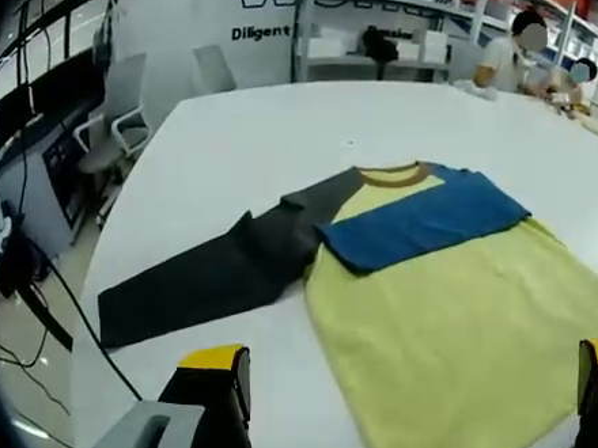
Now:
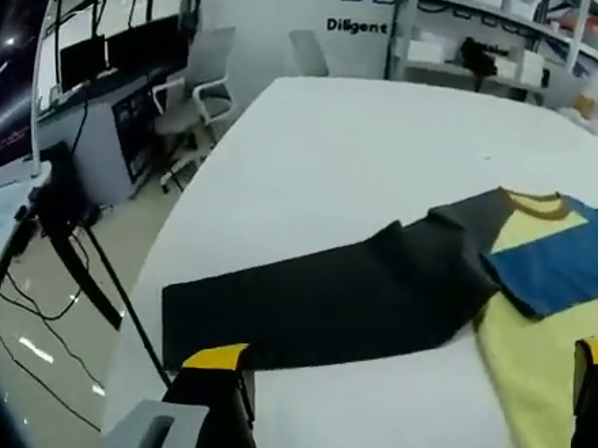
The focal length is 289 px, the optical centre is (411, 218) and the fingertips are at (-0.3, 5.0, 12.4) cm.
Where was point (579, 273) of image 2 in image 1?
[422, 230]
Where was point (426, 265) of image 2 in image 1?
[269, 242]
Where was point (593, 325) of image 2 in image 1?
[436, 275]
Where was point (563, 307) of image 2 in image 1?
[395, 261]
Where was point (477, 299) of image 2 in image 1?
[299, 261]
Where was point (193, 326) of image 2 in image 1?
[120, 317]
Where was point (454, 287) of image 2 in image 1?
[286, 256]
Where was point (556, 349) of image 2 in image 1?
[385, 300]
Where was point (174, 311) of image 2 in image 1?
[107, 312]
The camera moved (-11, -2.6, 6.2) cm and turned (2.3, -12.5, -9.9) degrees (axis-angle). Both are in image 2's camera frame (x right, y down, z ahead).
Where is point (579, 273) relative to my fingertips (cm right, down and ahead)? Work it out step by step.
Match in image 1: (422, 230)
Lens distortion: too large to triangulate
Depth: about 29.4 cm
Right of the camera: about 19.7 cm
Down from the camera: about 6.5 cm
Offset = (right, down, depth) - fingertips = (19.7, 6.5, 29.4) - (-0.3, 5.0, 12.4) = (20.0, 1.5, 17.0) cm
If I closed now, would that point be between the fingertips? no
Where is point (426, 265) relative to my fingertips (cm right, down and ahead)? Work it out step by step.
Match in image 1: (269, 242)
Lens distortion: too large to triangulate
Depth: about 26.5 cm
Right of the camera = (x - centre x) * depth / focal length = (426 - 411) * 26.5 / 289 = 1.4 cm
Down from the camera = (y - centre y) * depth / focal length = (265 - 218) * 26.5 / 289 = 4.3 cm
Offset = (right, down, depth) - fingertips = (1.4, 4.3, 26.5) - (-0.3, 5.0, 12.4) = (1.7, -0.7, 14.1) cm
If I closed now, would that point be between the fingertips? no
